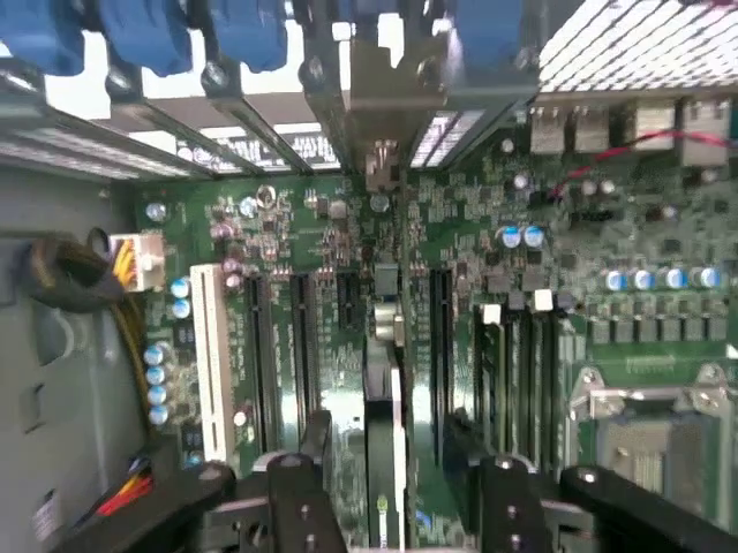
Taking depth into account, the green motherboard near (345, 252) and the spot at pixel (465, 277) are 5.5 cm apart.
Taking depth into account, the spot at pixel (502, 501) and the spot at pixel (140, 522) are 6.9 cm apart.
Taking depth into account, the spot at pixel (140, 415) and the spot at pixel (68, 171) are 11.4 cm apart.
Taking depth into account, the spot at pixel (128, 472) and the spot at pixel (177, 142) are 14.3 cm apart.
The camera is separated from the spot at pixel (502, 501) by 9.1 cm.
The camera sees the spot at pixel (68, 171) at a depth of 16.1 cm.
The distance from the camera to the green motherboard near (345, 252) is 20.3 cm.
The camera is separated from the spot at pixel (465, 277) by 20.3 cm.
